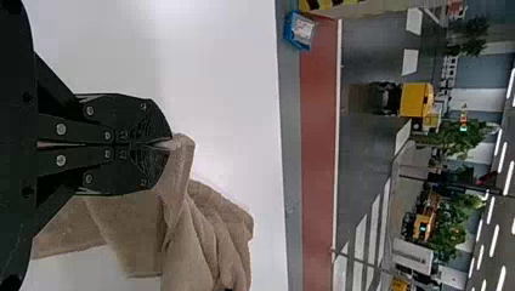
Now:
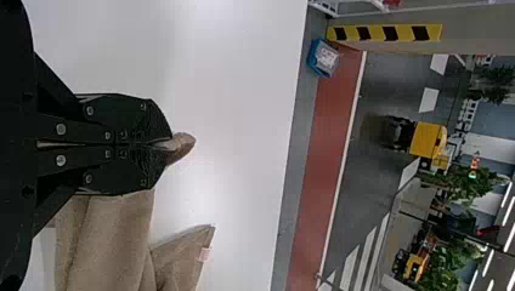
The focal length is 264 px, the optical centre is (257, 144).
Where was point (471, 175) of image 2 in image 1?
[462, 128]
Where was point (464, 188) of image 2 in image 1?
[457, 142]
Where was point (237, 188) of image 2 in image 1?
[233, 150]
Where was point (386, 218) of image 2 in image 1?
[388, 184]
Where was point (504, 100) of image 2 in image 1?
[482, 50]
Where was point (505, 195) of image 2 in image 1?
[497, 143]
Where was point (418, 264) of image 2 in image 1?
[425, 223]
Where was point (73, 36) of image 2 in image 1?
out of view
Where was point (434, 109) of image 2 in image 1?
[416, 70]
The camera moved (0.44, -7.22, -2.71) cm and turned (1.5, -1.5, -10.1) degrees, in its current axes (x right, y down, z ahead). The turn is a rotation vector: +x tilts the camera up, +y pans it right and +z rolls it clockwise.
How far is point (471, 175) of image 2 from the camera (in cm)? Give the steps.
In image 1: (462, 128)
Lens distortion: small
With the camera's turn undone = (462, 128) rotated by (-1.5, 1.5, 10.1) degrees = (472, 172)
Disparity in y = 172 - 175 = -3 px, too small to triangulate
Depth by eye ≈ 738.5 cm
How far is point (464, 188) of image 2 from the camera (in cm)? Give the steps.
In image 1: (457, 142)
Lens distortion: small
With the camera's turn undone = (457, 142) rotated by (-1.5, 1.5, 10.1) degrees = (465, 185)
Disparity in y = 185 - 188 = -3 px, too small to triangulate
Depth by eye ≈ 730.6 cm
